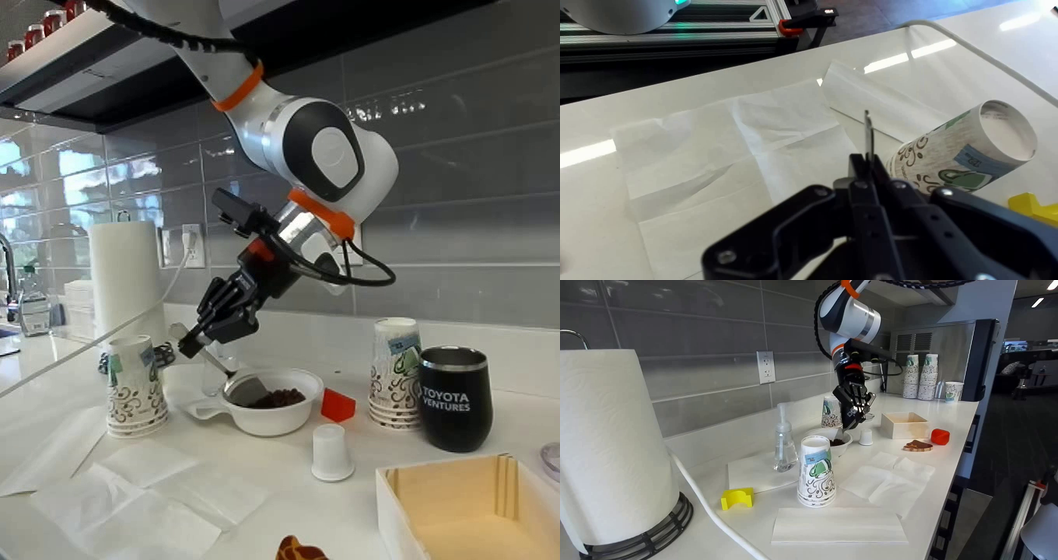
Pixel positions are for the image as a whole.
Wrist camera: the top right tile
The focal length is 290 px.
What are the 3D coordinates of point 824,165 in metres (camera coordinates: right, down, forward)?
(0.015, 0.027, 0.323)

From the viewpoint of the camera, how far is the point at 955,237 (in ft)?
0.286

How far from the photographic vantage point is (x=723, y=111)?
316mm

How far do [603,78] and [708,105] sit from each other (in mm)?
196

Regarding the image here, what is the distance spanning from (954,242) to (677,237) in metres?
0.235

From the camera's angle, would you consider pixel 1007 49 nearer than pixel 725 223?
No

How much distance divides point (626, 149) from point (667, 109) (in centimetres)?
5.6

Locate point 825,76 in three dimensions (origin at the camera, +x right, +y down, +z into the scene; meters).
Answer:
(0.020, -0.088, 0.385)

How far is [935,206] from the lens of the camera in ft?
0.344

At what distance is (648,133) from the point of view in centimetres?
28.2

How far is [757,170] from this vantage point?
0.971 ft

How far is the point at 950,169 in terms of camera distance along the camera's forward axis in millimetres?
260

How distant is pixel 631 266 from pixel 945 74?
47.9 centimetres

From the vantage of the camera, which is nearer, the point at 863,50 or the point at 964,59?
the point at 863,50

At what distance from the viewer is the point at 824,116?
353 millimetres

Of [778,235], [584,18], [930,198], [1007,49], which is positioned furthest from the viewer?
[1007,49]

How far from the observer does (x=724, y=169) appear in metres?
0.286
